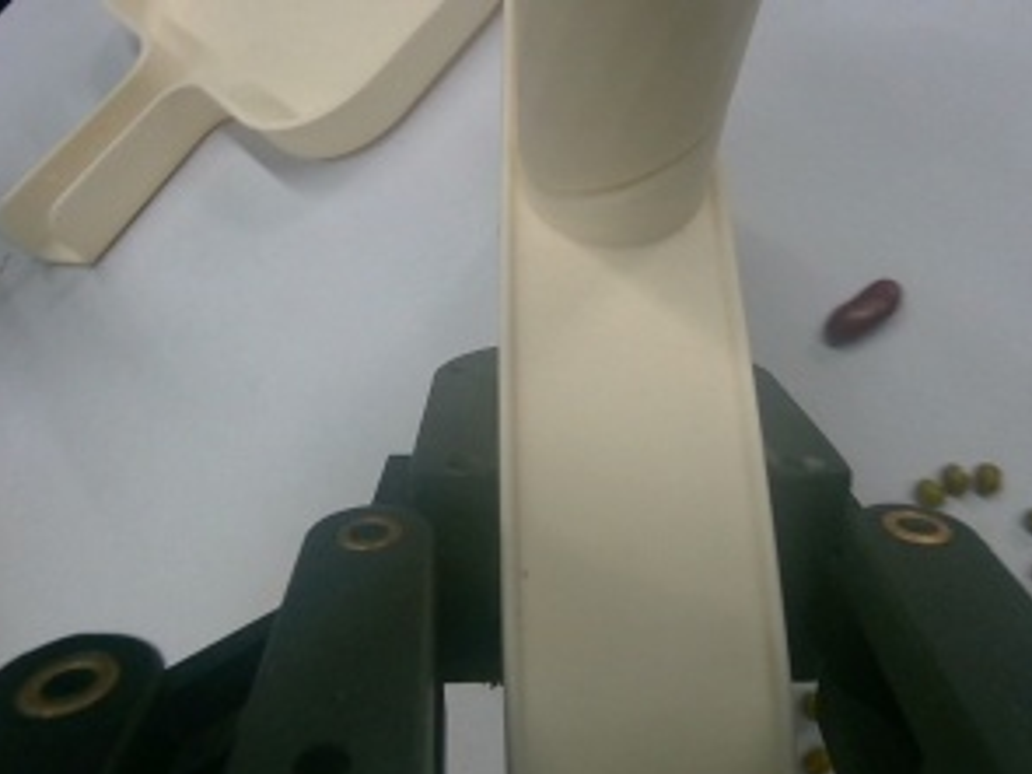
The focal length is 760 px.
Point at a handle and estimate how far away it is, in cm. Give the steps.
Position in the image: (64, 211)
Edge pixels: (73, 132), (144, 200)
Size in the image = √((144 − 73)² + (200 − 132)²) = 98 px
Real size ≈ 3.3 cm
Depth = focal length × real size / size in the image = 760 × 3.3 / 98 = 25.6 cm
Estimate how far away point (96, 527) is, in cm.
21.7
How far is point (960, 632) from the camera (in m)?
0.06
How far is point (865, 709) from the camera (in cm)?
7.1
